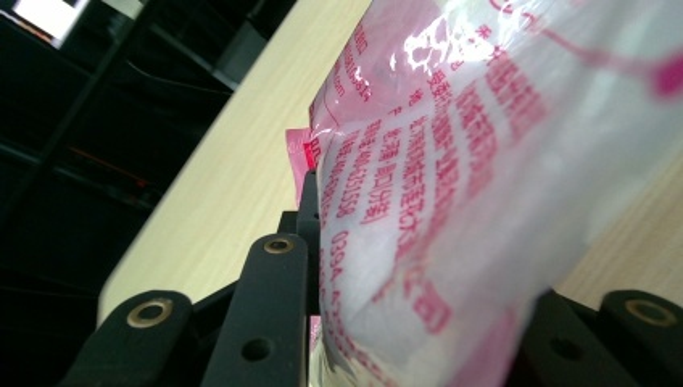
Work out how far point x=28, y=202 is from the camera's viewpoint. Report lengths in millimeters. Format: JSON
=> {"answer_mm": 1194}
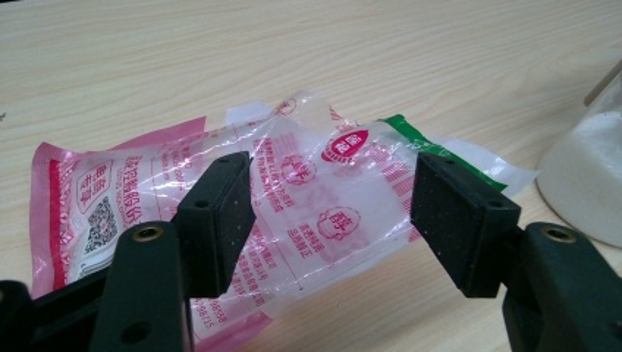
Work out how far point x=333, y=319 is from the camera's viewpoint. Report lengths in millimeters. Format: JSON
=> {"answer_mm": 157}
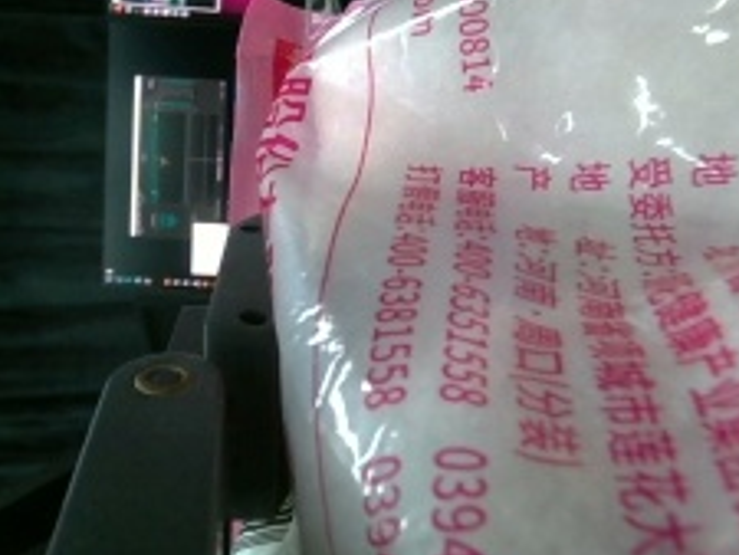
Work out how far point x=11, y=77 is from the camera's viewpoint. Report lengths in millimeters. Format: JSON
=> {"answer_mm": 2108}
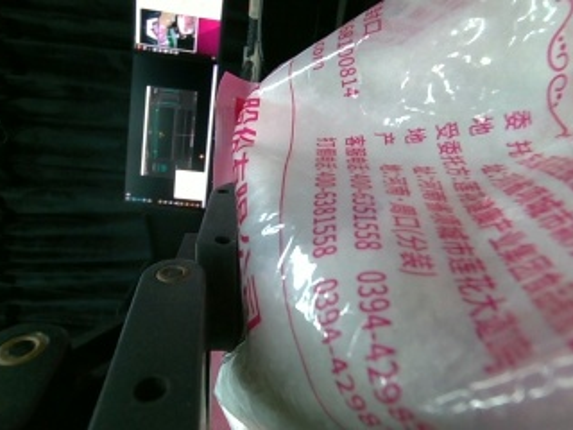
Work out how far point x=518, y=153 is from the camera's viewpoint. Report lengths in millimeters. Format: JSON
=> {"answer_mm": 101}
